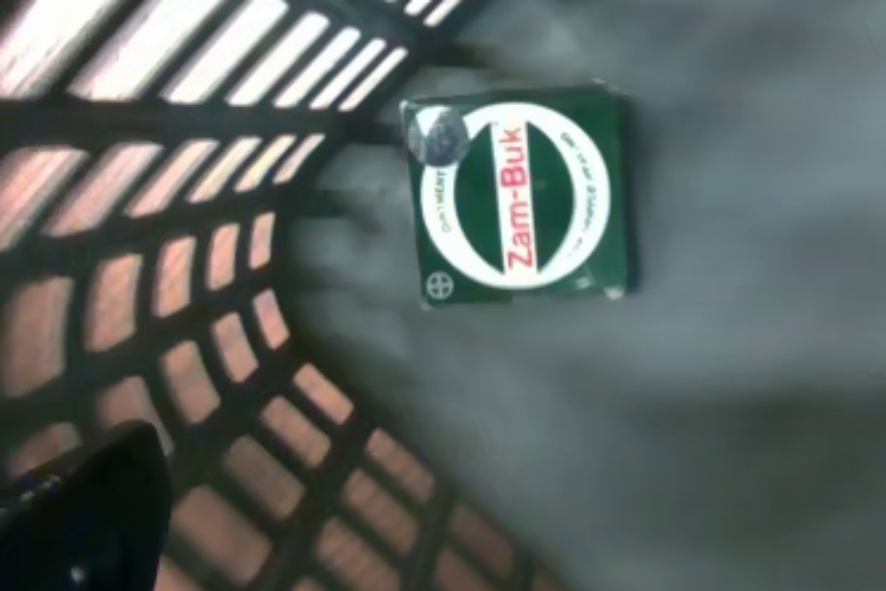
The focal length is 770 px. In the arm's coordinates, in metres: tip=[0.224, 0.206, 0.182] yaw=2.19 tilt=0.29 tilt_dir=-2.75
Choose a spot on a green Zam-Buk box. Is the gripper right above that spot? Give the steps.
Green Zam-Buk box: at (521, 200)
Spot straight below the gripper: (520, 228)
Gap right in the image ≈ 0.001 m
Gap up in the image ≈ 0.009 m
Image right, in the arm's axes = (cos(yaw), sin(yaw)) = (cos(2.19), sin(2.19)) = (-0.580, 0.814)
Image up, in the arm's axes = (-sin(yaw), cos(yaw)) = (-0.814, -0.580)
Move = gap right × image right + gap up × image up = 0.001 × (-0.580, 0.814) + 0.009 × (-0.814, -0.580) = (-0.008, -0.004) m
Target = tip + move = (0.224, 0.206) + (-0.008, -0.004) = (0.216, 0.202) m
Distance to move = √((-0.008)² + (-0.004)²) = 0.009 m
Lined up (within 0.02 m)? 0.009 < 0.02, so yes
